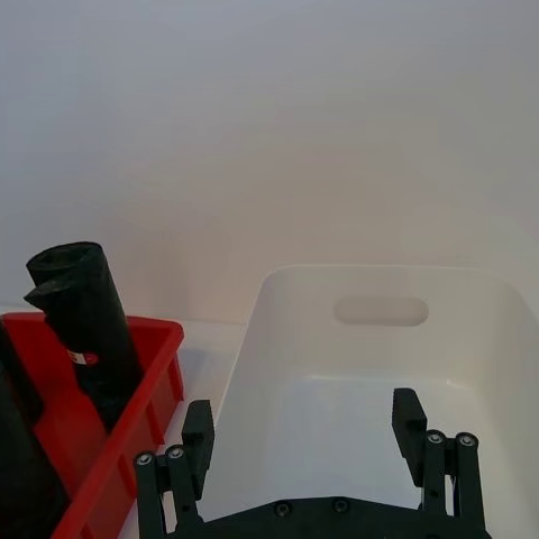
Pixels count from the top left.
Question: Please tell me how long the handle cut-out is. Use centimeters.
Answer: roughly 7.7 cm

